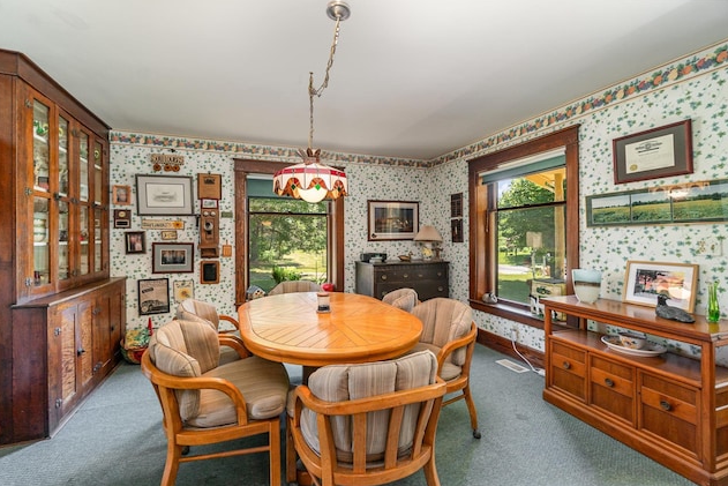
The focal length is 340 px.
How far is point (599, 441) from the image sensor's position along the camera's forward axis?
225 cm

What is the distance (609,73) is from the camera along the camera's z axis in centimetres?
257

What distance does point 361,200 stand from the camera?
193 inches

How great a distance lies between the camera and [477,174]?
4.32 m

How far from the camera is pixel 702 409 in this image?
1.86 m

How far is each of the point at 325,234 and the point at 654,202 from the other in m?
3.66

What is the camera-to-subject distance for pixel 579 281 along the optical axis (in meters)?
2.71

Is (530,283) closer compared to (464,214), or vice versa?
(530,283)

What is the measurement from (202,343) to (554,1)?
2.79m

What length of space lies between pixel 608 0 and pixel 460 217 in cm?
298

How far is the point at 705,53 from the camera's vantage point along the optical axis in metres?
2.25

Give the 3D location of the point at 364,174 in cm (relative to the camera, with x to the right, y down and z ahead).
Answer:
(0, -99, 493)

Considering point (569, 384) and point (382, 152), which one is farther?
point (382, 152)

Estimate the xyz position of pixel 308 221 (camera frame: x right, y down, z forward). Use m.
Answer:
(-0.79, -0.31, 4.85)

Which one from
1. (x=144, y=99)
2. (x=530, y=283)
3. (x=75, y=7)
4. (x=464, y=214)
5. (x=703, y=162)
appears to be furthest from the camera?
(x=464, y=214)

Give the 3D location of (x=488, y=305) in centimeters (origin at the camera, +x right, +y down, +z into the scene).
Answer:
(153, 77, 416)

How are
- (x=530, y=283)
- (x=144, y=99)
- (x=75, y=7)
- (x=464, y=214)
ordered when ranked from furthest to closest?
(x=464, y=214) > (x=530, y=283) > (x=144, y=99) > (x=75, y=7)

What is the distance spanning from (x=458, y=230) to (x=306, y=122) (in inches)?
96.5

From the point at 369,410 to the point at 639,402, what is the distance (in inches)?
79.7

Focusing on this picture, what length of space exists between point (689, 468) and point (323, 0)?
3241mm

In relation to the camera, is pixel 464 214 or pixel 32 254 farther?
pixel 464 214

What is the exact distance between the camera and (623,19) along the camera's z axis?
6.32 feet

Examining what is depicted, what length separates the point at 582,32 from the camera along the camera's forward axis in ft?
6.71
